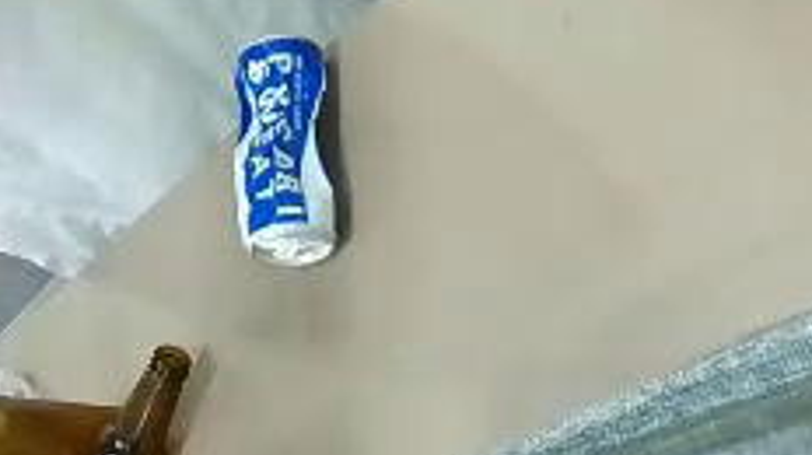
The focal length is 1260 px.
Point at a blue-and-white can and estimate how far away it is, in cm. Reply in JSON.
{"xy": [288, 225], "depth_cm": 67.8}
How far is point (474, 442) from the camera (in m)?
0.591
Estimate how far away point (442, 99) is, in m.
0.649
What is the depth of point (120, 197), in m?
0.970
